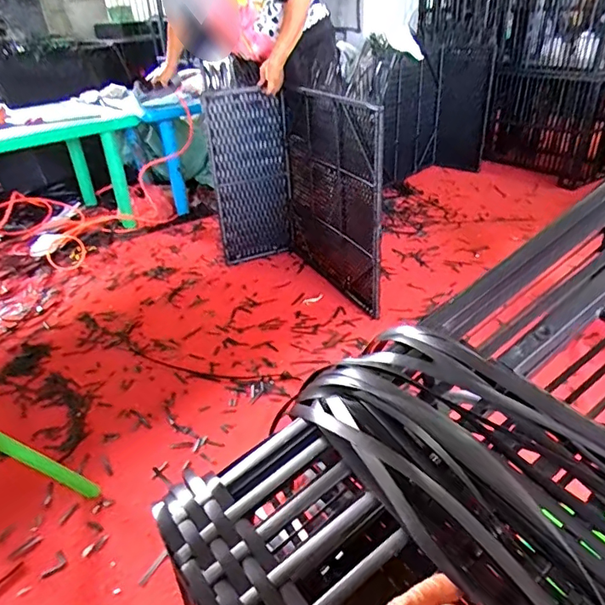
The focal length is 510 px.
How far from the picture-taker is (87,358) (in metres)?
1.417

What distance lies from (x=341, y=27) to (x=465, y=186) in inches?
40.88

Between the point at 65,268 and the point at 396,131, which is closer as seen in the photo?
the point at 65,268

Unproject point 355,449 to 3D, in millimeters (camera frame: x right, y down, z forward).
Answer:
(31, 86, 297)

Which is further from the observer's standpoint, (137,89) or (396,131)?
(396,131)

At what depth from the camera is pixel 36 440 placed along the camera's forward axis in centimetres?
117.7

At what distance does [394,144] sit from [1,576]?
7.453 feet

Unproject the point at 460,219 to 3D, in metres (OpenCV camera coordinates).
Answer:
(0.682, -0.359, 2.191)

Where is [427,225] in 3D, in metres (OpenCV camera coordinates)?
(0.528, -0.324, 2.130)

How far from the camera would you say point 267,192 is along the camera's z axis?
1840mm

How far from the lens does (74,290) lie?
5.798 ft

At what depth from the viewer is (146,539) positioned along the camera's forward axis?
939mm

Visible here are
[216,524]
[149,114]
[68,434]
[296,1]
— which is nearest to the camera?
[216,524]

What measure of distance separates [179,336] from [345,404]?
121.1 centimetres

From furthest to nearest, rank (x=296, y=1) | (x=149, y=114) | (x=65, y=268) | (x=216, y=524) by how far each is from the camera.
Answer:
(x=149, y=114), (x=65, y=268), (x=296, y=1), (x=216, y=524)

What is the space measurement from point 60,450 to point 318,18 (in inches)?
60.66

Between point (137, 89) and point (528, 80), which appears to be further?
point (528, 80)

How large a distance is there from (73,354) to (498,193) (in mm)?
1966

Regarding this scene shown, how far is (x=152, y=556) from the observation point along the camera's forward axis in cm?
91.3

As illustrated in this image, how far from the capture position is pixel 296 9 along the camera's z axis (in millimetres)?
1598

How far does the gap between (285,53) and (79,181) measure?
4.551 feet

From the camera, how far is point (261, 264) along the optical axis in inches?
73.20

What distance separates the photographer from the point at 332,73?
141.3 centimetres
